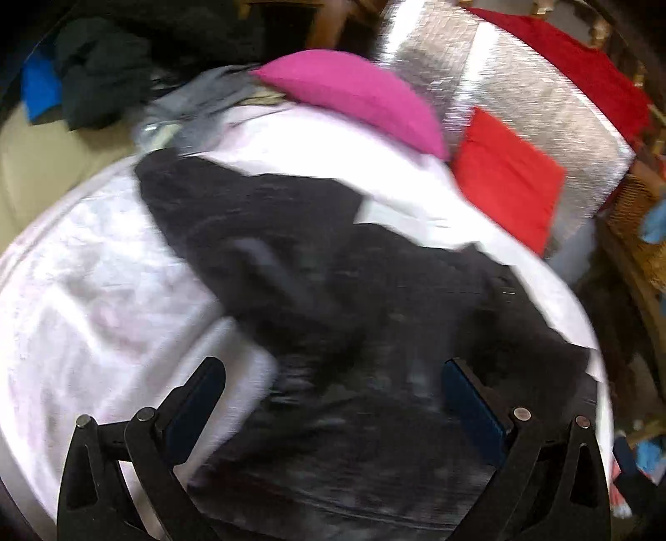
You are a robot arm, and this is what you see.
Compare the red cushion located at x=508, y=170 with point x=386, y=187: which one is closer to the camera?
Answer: point x=386, y=187
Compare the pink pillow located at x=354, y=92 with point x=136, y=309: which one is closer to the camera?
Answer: point x=136, y=309
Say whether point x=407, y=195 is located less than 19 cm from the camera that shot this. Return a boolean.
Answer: false
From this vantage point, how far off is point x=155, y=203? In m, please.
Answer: 0.234 m
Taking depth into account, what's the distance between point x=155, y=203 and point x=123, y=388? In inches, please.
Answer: 8.1 in
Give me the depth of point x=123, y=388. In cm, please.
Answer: 12.9 cm
